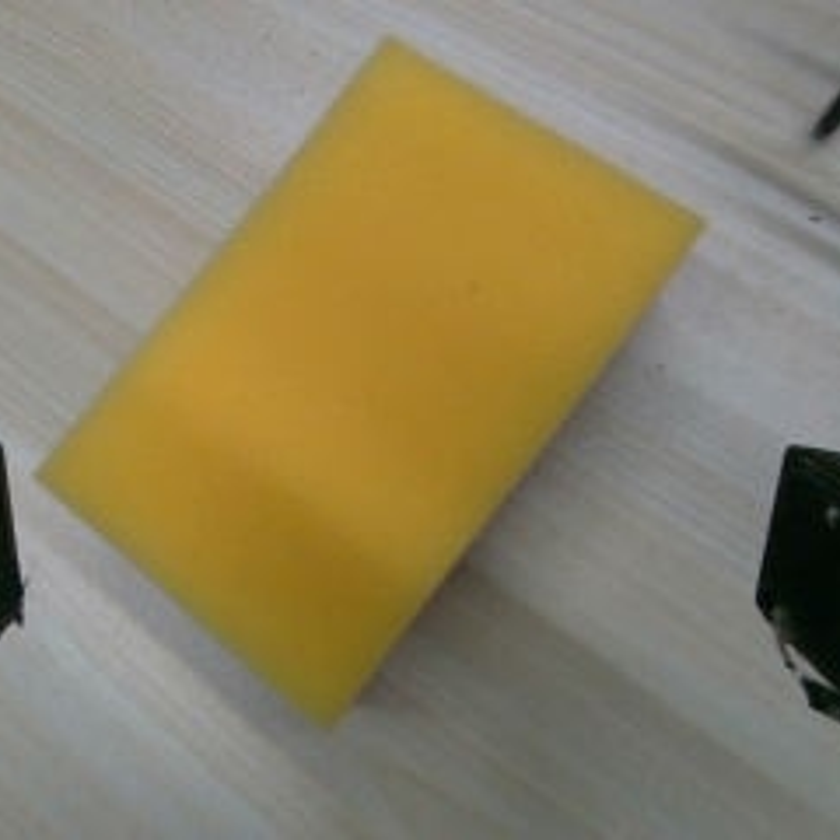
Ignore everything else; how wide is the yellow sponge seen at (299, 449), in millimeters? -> 67 mm.
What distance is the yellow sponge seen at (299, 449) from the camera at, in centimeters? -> 13.2 cm.
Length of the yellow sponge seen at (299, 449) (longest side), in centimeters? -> 10.6 cm.
